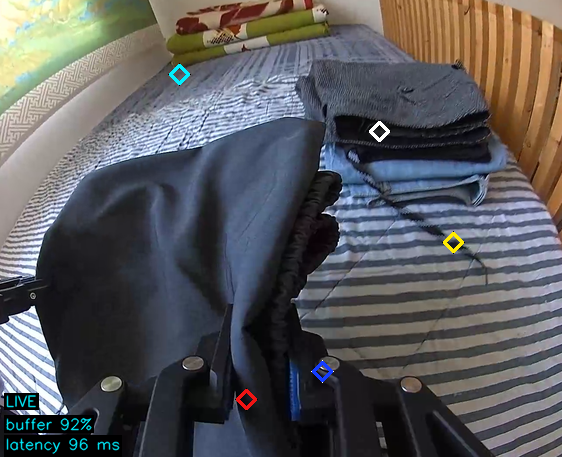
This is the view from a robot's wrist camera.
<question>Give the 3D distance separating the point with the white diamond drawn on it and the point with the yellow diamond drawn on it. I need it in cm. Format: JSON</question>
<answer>{"value_cm": 14.1}</answer>
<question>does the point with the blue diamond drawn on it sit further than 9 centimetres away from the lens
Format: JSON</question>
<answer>{"value": false}</answer>
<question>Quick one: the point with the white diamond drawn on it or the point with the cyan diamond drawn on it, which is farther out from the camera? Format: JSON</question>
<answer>{"value": "point with the cyan diamond drawn on it"}</answer>
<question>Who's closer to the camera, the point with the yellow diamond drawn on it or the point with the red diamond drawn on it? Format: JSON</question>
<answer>{"value": "point with the red diamond drawn on it"}</answer>
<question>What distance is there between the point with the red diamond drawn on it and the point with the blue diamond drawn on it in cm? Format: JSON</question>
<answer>{"value_cm": 2.5}</answer>
